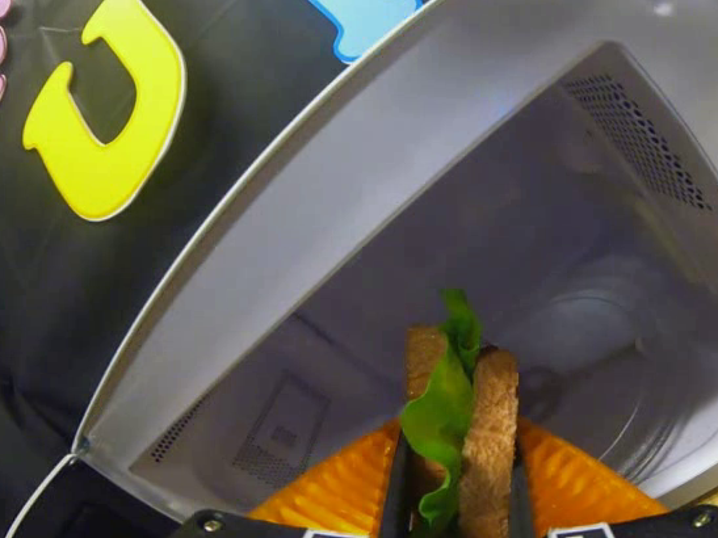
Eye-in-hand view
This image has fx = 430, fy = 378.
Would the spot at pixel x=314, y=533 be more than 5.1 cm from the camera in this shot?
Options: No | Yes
Yes
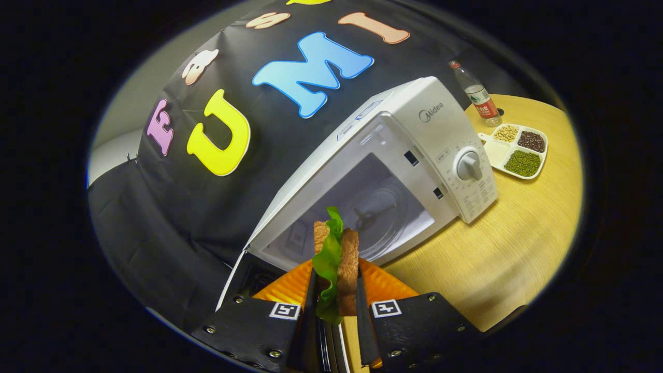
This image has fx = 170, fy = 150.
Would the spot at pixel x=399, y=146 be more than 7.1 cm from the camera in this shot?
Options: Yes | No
Yes
